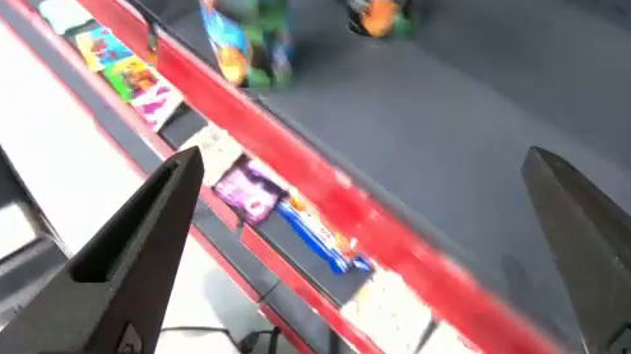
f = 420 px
Estimate how far from the lens the surface at (379, 112) is. Report lengths in cm. -> 33.3
Judging from the image, how far is the surface at (369, 233) from the surface at (602, 68)? Report lengths in cm. -> 26.1
Camera-to-surface at (222, 264) range? Report lengths in cm. -> 116.7
How far does the surface at (602, 68) lie from the point of view of this shot? Report lengths in cm. -> 35.8
Can you tell how far the surface at (324, 56) is from the camera? Report lengths in cm. -> 37.2
the depth at the surface at (448, 45)? Report lengths in cm. -> 37.7
So how far away from us is the surface at (497, 340) in this picture? Report lengths in cm. -> 25.2
